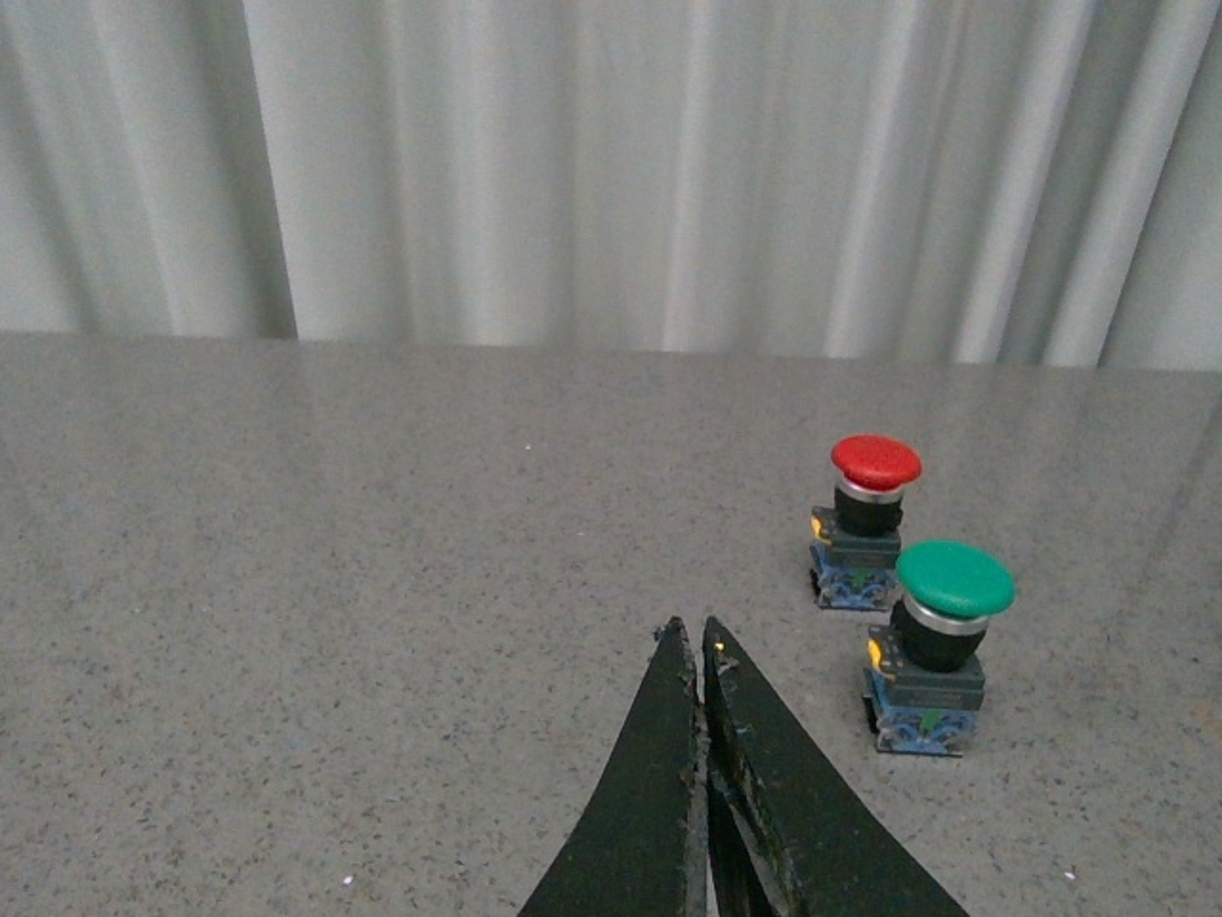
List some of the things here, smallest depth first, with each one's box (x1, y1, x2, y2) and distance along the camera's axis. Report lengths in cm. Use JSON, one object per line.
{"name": "green push button", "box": [895, 541, 1016, 619], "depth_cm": 25.2}
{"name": "red push button", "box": [831, 434, 922, 491], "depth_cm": 32.6}

